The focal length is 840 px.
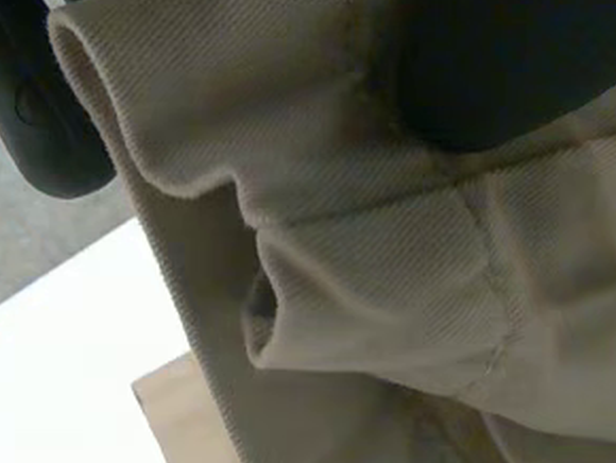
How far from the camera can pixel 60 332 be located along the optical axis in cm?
60.9

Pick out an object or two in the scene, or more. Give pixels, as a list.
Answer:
- shorts [330, 151]

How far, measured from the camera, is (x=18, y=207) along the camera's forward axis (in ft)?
2.299

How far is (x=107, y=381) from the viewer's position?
1.691 ft

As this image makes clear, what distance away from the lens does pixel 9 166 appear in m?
0.689

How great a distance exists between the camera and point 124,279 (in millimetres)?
632

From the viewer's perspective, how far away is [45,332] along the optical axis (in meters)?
0.622

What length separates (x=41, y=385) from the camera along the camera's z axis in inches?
21.75

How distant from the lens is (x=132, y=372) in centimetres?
50.6
